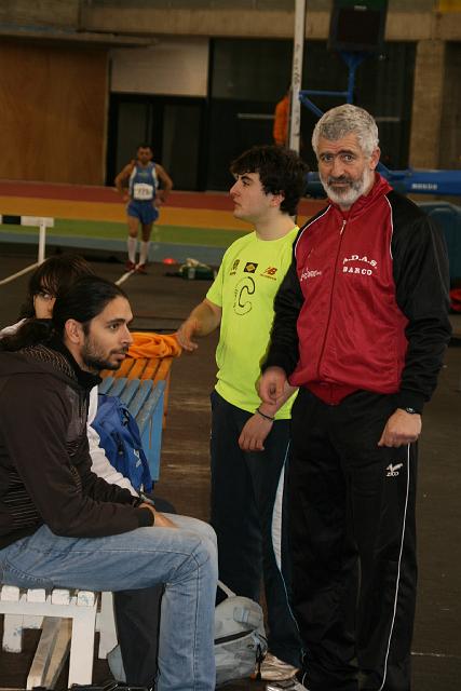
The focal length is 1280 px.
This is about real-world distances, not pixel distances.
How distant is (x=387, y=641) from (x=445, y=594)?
1653mm

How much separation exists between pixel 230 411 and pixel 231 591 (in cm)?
71

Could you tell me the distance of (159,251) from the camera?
907 inches

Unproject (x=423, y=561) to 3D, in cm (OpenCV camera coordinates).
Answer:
(93, 104, 617)

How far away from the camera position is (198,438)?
8.62 m

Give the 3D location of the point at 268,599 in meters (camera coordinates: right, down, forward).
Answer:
(0.14, 0.93, 4.66)

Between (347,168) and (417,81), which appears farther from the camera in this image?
(417,81)

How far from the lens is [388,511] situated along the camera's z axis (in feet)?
13.4

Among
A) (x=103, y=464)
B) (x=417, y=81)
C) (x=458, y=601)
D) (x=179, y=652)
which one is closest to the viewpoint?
(x=179, y=652)

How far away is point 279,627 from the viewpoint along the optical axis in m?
4.62

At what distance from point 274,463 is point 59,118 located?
32.7m

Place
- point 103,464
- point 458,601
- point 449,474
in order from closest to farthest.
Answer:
point 103,464, point 458,601, point 449,474

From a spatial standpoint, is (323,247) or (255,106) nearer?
(323,247)

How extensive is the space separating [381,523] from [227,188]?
31.9 meters

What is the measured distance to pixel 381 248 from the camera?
398cm

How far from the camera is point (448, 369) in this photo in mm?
12039

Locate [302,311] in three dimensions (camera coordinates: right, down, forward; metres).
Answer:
(0.24, -0.11, 4.24)

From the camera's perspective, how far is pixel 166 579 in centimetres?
383

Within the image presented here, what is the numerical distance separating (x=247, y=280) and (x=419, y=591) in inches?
75.1

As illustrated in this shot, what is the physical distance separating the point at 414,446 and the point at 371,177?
87cm

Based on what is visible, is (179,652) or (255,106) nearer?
(179,652)

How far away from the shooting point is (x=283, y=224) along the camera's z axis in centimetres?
469

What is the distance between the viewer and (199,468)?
306 inches
